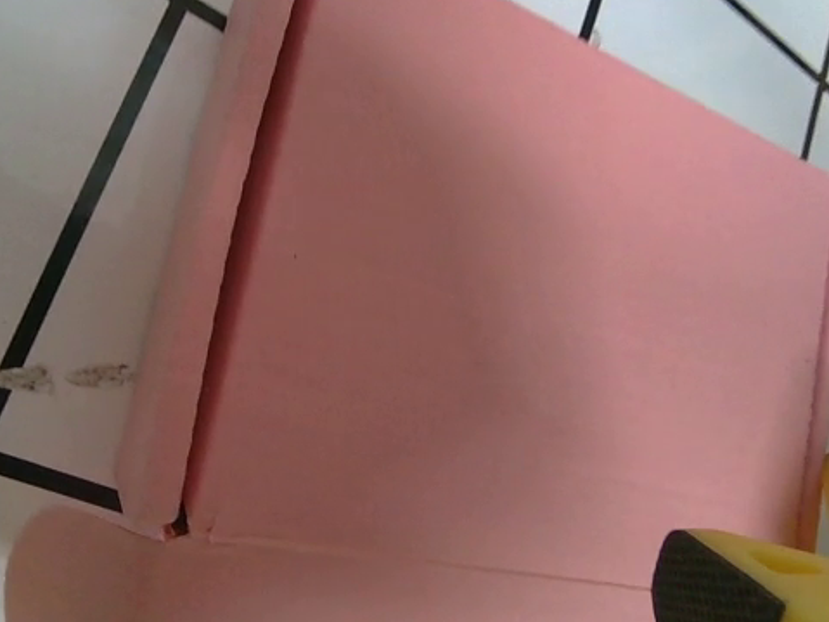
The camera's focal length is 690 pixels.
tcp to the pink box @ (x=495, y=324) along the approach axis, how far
4.8 cm.
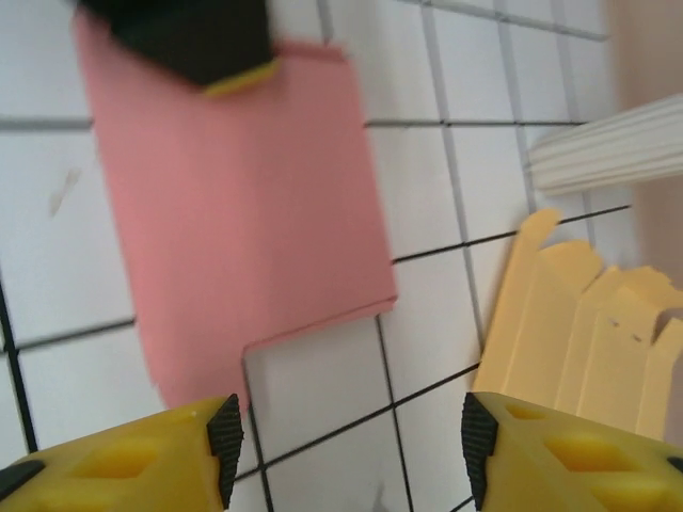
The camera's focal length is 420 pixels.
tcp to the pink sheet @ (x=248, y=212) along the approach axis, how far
14.8 cm.
